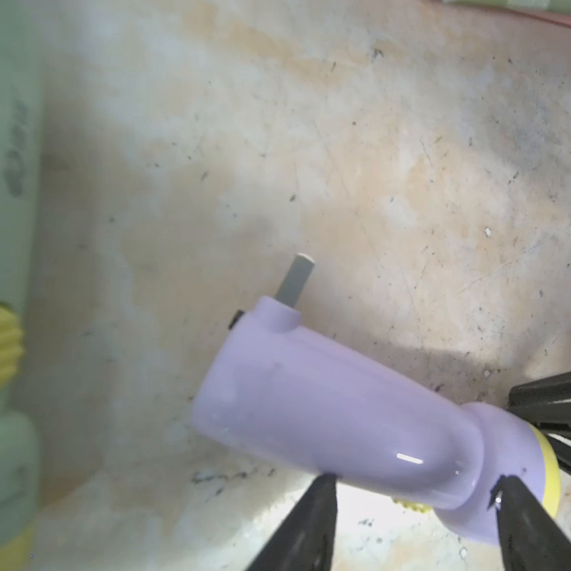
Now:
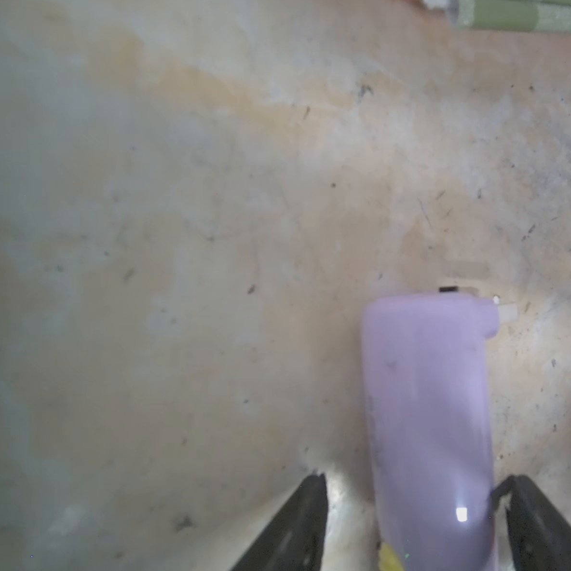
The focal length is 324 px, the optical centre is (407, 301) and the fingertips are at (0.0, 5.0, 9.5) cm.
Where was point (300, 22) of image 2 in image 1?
[328, 0]
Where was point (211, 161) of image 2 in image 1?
[264, 97]
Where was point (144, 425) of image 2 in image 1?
[212, 294]
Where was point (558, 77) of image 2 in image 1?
[531, 53]
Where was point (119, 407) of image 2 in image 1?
[194, 276]
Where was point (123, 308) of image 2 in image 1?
[199, 200]
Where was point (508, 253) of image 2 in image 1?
[496, 193]
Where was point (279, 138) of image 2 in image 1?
[313, 83]
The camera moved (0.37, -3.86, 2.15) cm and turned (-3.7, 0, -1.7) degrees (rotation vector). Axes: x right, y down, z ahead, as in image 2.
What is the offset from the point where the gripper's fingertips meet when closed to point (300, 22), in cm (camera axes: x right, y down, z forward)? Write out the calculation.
In image 1: (328, 0)
Lens distortion: small, but non-square pixels can throw off triangulation
Depth by eye ≈ 8.8 cm
Right of the camera ≈ -2.9 cm
Down from the camera ≈ -7.1 cm
From the fingertips = (right, down, depth) - fingertips = (-2.9, -7.1, 8.8) - (0.0, 5.0, 9.5) = (-2.9, -12.1, -0.7) cm
Between the fingers? no
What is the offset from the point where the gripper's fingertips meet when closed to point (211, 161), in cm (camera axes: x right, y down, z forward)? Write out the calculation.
In image 1: (264, 97)
Lens distortion: small, but non-square pixels can throw off triangulation
Depth by eye ≈ 8.1 cm
Right of the camera ≈ -5.0 cm
Down from the camera ≈ -3.3 cm
From the fingertips = (right, down, depth) - fingertips = (-5.0, -3.3, 8.1) - (0.0, 5.0, 9.5) = (-5.0, -8.3, -1.4) cm
Between the fingers? no
